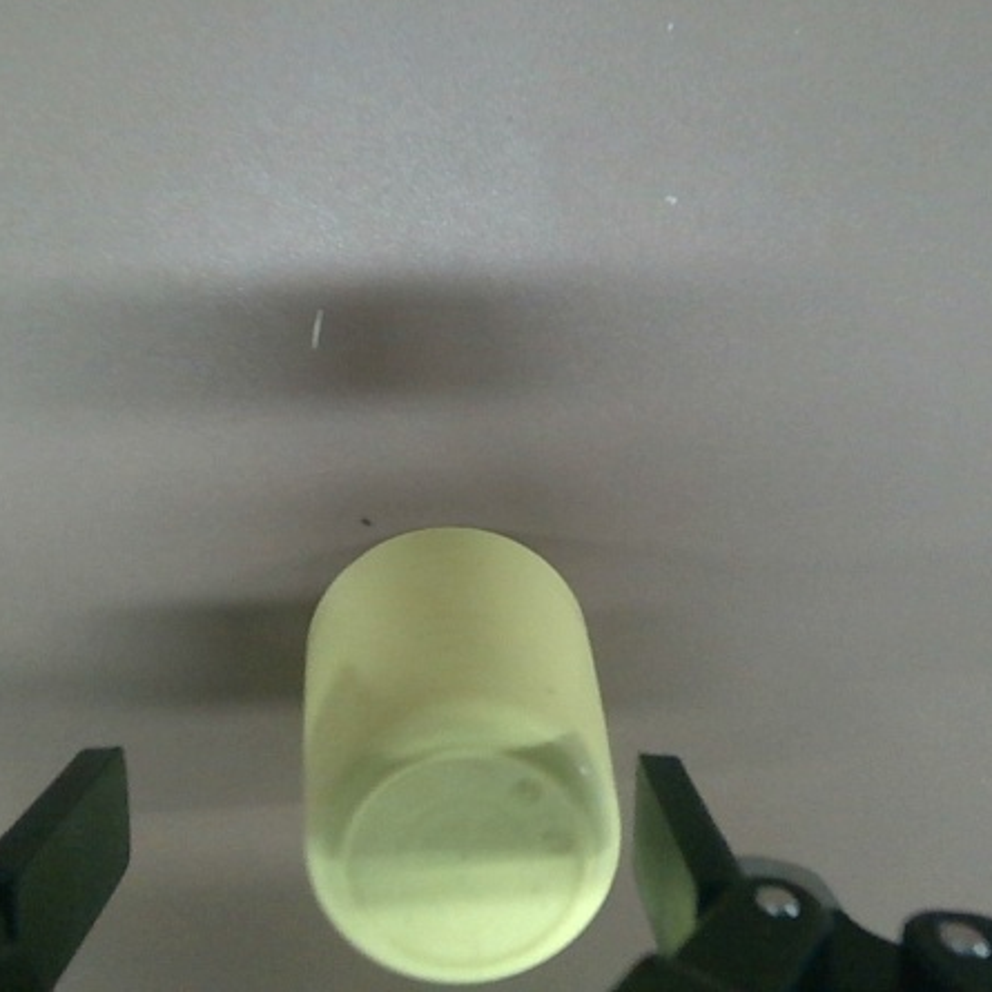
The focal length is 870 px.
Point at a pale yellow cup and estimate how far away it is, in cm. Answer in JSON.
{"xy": [455, 765], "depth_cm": 14.3}
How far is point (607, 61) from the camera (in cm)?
20.4
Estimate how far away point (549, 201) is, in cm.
21.0
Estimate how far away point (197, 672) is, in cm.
22.9
